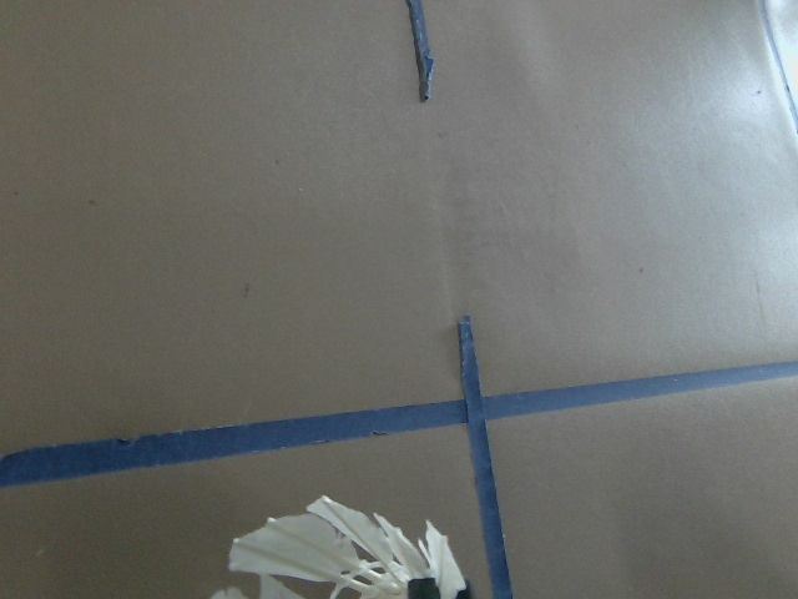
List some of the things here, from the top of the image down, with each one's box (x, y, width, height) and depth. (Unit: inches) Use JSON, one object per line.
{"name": "blue tape strip", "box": [406, 0, 29, 101], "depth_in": 11.1}
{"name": "blue tape strip", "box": [459, 317, 53, 282], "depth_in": 9.6}
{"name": "blue tape strip", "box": [485, 362, 313, 57], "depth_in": 10.3}
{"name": "blue tape strip", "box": [0, 401, 466, 86], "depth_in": 6.9}

